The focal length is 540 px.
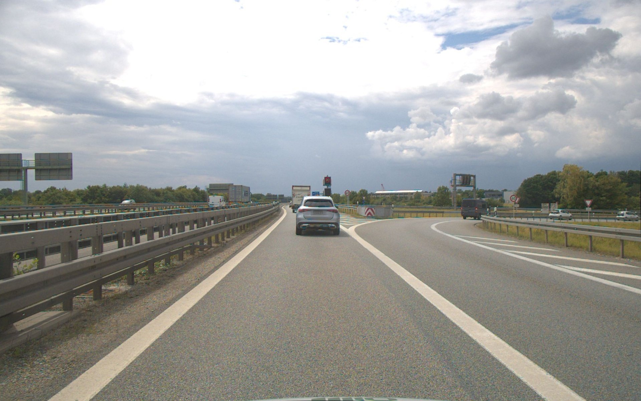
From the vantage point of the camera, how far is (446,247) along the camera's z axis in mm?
17366

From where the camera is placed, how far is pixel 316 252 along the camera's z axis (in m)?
15.5

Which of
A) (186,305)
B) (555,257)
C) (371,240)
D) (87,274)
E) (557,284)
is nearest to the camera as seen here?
(87,274)

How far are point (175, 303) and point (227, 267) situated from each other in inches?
165

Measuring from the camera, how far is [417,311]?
24.3 feet

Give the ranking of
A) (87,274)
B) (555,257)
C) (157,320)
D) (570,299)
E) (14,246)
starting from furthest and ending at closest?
(555,257), (570,299), (87,274), (157,320), (14,246)

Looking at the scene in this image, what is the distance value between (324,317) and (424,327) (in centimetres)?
127

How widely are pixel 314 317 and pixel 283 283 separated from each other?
9.83 ft

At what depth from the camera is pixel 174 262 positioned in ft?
43.1

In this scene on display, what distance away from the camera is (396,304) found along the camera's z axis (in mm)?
7886

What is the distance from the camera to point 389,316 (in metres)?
7.06

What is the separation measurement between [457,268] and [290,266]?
376cm

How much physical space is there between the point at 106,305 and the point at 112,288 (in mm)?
1967

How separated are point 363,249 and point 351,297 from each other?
316 inches

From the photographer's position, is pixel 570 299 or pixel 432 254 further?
pixel 432 254

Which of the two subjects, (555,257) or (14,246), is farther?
(555,257)

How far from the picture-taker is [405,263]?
12759mm

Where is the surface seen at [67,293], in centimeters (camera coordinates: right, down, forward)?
(-318, 114, 665)

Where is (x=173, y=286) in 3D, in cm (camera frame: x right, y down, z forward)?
(-276, 154, 972)

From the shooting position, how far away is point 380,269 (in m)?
11.7

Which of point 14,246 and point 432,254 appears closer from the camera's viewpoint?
point 14,246

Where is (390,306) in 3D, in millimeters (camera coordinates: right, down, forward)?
(918, 1490, 7700)

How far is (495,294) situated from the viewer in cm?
868
